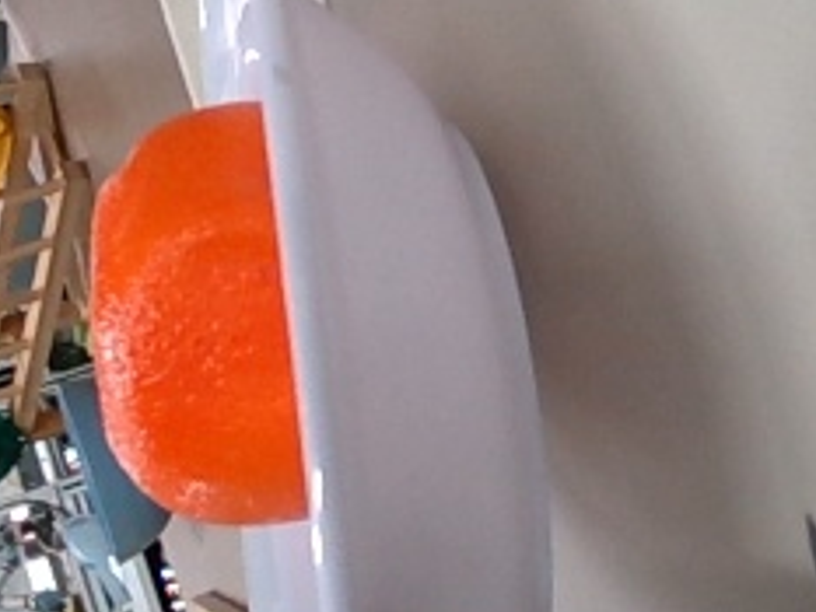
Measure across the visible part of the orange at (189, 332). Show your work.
True span ≈ 6.7 cm
Edge pixels: (164, 125), (213, 524)
Span in the image = √((213 - 164)² + (524 - 125)²) = 402 px
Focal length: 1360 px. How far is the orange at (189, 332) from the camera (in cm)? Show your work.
Depth = focal length · true span / span in the image = 1360 · 6.7 / 402 = 22.7 cm
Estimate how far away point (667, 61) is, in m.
0.17
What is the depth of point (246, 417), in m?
0.21
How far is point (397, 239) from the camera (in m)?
0.17
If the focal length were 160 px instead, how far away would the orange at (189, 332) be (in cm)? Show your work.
Depth = focal length · true span / span in the image = 160 · 6.7 / 402 = 2.7 cm
